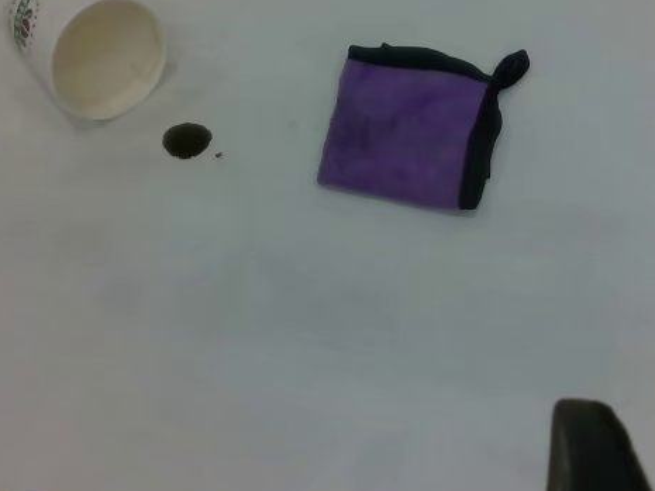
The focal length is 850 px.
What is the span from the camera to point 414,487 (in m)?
0.466

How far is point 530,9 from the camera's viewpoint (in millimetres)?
638

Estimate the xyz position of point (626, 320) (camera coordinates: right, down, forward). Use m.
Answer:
(0.177, 0.044, 0.504)

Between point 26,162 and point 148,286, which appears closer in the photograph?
point 148,286

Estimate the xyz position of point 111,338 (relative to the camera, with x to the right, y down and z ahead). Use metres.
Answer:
(-0.130, 0.056, 0.529)

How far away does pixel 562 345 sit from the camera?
0.500 metres

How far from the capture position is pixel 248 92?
0.620 metres

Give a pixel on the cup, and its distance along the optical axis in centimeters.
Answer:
(95, 47), 61.4 centimeters

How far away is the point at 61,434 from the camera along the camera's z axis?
501mm

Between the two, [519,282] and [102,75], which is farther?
[102,75]

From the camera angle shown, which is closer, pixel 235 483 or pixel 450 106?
pixel 235 483

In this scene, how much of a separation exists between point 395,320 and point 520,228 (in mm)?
103

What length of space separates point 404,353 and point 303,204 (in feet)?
0.411

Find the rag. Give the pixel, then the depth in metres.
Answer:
(409, 131), 0.579 metres

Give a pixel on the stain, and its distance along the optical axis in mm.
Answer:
(188,141), 601 mm

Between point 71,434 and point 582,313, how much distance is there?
305mm

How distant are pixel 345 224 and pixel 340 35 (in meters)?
0.168

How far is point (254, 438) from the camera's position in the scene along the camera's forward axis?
48.9 centimetres

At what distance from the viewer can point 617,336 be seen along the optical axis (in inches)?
19.67

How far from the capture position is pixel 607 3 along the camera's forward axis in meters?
0.635
